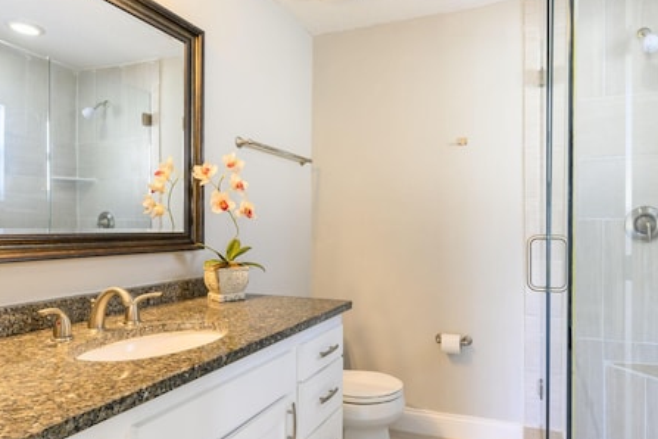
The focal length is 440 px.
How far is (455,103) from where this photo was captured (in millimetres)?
2358

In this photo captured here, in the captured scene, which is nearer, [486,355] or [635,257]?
[635,257]

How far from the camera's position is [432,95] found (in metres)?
2.42

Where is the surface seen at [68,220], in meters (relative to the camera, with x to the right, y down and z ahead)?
(-0.78, 0.00, 1.40)

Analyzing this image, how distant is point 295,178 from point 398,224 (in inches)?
25.9

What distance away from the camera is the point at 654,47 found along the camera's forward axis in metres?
1.83

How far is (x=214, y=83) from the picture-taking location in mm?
1980

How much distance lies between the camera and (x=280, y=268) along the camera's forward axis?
243 cm

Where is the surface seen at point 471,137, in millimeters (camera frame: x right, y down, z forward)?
(781, -443, 2318)

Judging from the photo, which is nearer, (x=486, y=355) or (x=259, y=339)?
(x=259, y=339)

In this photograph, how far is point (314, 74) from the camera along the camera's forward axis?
9.01 feet

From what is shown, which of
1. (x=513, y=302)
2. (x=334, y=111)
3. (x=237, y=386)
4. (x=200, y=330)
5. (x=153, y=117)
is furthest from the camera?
(x=334, y=111)

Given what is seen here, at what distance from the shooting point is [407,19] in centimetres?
249

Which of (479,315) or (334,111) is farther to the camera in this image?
(334,111)

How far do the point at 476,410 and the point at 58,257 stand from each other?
80.5 inches

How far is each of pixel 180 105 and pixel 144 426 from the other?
4.23ft

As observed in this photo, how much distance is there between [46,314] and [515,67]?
226 cm

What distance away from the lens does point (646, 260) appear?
1.82 meters

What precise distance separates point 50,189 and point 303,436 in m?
1.05

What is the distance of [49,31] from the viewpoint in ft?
4.51

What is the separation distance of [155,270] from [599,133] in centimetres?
193

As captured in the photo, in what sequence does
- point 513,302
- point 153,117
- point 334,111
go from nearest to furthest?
point 153,117, point 513,302, point 334,111

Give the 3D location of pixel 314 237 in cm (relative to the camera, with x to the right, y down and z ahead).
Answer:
(-8, 12, 270)
